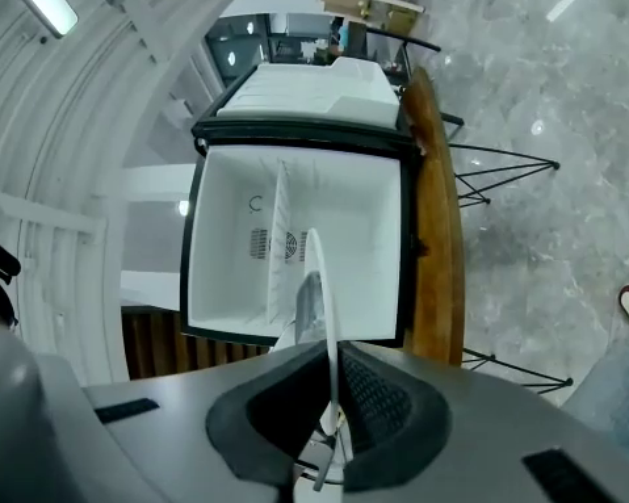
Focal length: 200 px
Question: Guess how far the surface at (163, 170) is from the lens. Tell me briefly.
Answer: Somewhere near 54.1 inches.

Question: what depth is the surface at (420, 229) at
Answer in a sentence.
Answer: I'd say 16.0 inches.

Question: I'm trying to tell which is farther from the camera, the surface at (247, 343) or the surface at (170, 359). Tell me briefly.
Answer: The surface at (170, 359), by depth.

